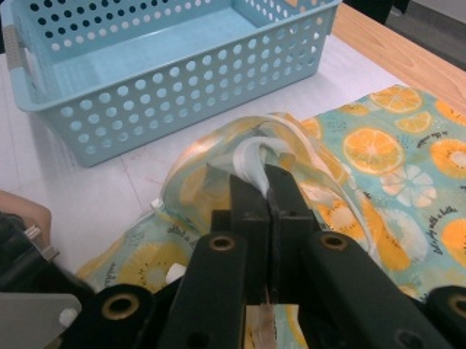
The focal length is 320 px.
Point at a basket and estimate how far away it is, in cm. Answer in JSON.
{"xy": [153, 70], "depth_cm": 24.6}
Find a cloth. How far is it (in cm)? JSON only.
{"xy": [412, 185], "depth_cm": 25.6}
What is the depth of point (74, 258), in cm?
24.3
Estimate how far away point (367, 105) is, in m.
0.310
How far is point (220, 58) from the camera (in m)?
0.270
